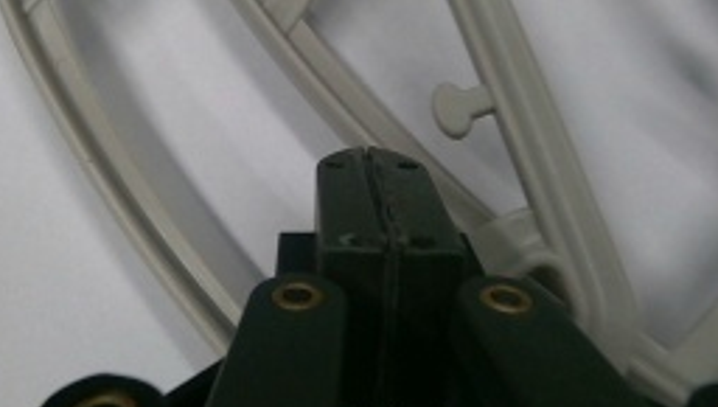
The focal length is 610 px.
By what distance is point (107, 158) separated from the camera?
12.9 cm

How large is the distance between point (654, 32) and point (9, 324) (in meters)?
0.154

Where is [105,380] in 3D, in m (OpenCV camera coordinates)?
(-0.025, 0.017, 0.059)

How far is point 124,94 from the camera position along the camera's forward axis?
13.5cm

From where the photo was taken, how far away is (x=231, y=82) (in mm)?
136

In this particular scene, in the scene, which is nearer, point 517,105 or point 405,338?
point 405,338

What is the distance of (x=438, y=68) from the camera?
13.8cm

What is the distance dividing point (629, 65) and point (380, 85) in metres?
0.056

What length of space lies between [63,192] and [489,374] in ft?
0.340

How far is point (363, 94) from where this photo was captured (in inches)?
5.33

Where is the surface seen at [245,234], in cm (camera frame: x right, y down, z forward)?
(-2.4, 0.6, 12.8)

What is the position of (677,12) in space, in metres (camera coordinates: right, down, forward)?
(0.072, -0.044, 0.142)

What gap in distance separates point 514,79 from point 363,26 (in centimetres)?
4.2

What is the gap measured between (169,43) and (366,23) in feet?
0.153

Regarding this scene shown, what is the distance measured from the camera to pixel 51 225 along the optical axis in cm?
12.7

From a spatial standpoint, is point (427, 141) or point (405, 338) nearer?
point (405, 338)

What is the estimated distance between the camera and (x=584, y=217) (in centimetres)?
9.1

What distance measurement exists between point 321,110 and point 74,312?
67mm

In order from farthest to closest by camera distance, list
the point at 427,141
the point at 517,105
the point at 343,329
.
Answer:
the point at 427,141
the point at 517,105
the point at 343,329

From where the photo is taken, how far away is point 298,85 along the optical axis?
0.447ft

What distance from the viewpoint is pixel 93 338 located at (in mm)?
122

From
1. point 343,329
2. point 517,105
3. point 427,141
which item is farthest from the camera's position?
point 427,141
